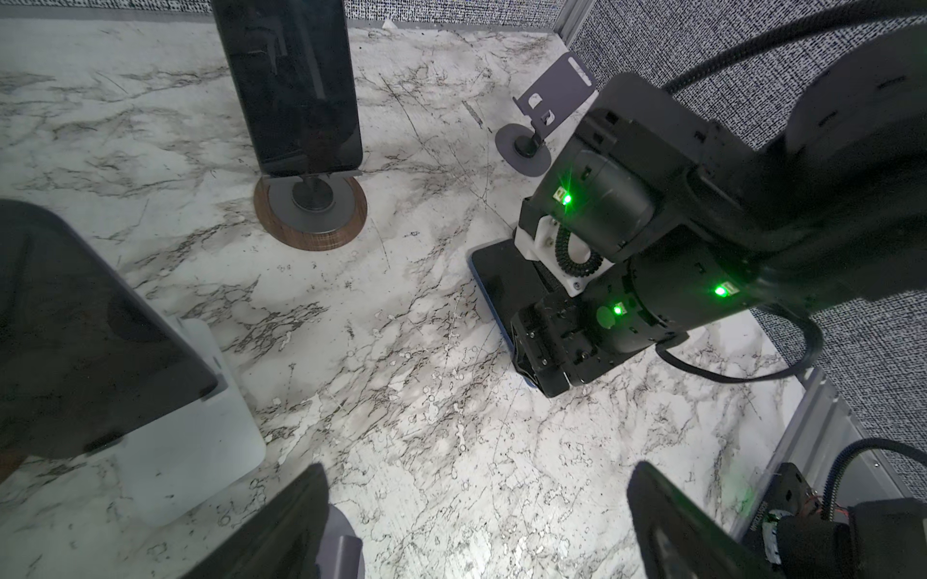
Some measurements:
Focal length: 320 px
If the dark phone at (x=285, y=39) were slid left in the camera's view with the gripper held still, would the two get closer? No.
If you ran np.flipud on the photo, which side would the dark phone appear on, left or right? Left.
